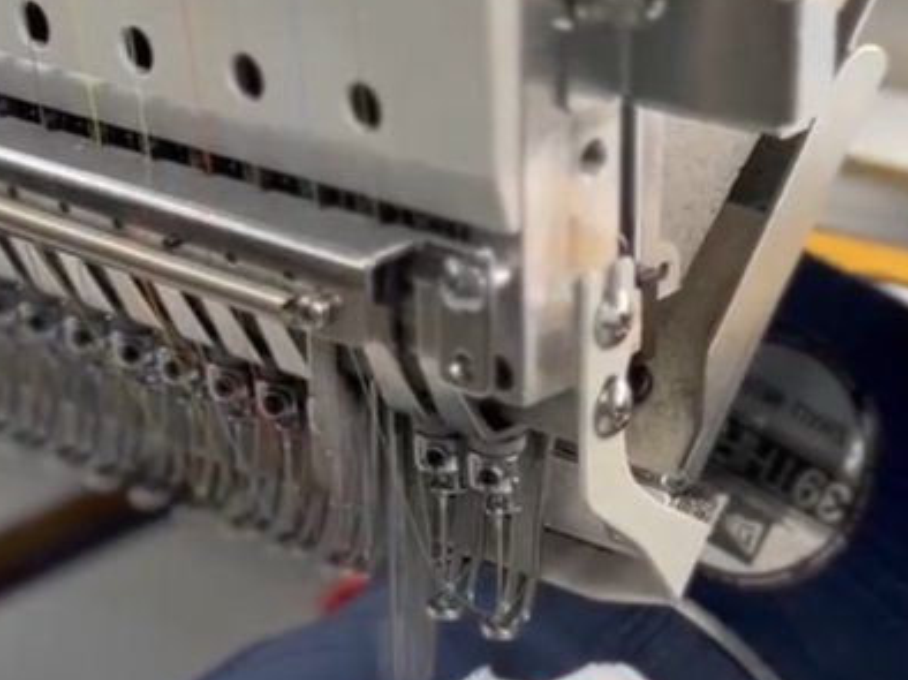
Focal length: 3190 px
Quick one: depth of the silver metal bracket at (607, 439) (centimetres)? 54.0 centimetres
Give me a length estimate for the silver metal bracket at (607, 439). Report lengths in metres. 0.057 metres
